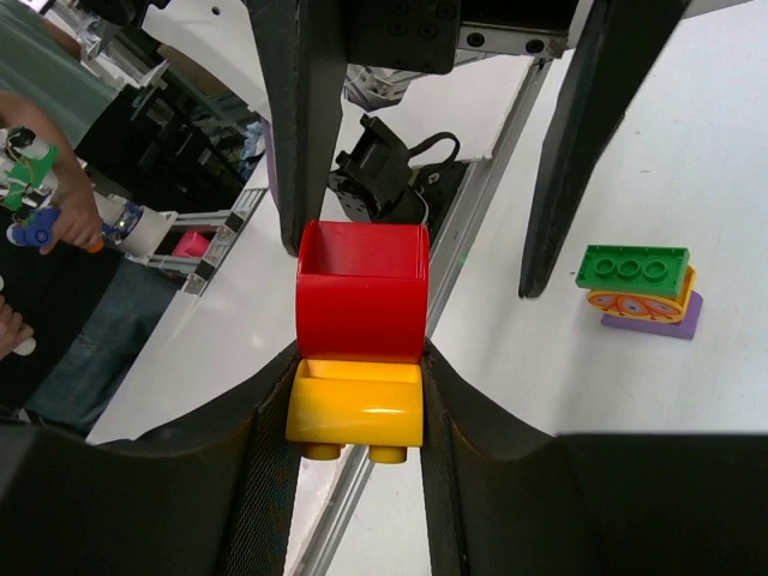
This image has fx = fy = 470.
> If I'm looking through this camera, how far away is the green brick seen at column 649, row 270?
The green brick seen at column 649, row 270 sits about 30.8 centimeters away.
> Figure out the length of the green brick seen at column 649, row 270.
My estimate is 6.5 centimeters.
